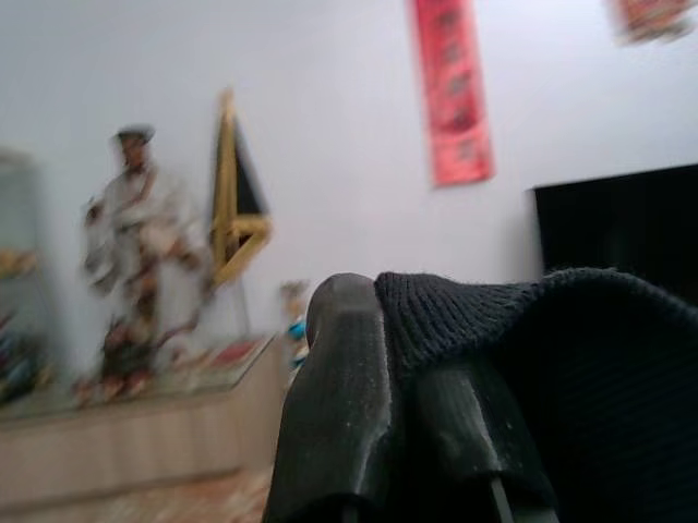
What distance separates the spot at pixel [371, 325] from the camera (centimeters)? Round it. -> Around 7 centimeters.
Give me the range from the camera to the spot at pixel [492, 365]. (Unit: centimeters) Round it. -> Around 6 centimeters.
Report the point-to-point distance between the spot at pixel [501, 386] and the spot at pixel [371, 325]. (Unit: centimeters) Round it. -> Around 2 centimeters.
